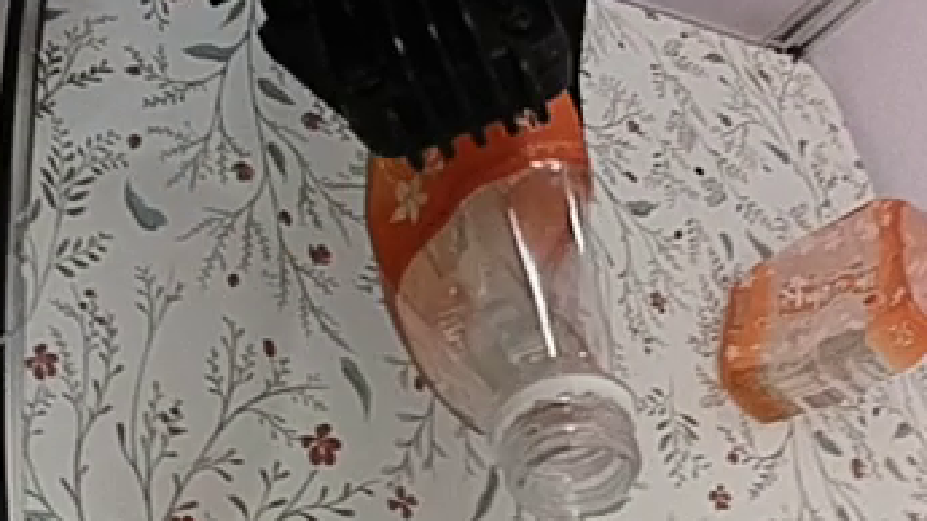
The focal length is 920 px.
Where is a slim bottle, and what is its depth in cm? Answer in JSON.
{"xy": [482, 229], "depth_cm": 19.0}
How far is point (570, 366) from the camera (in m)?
0.178
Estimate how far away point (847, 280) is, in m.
0.488
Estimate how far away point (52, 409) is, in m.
0.353
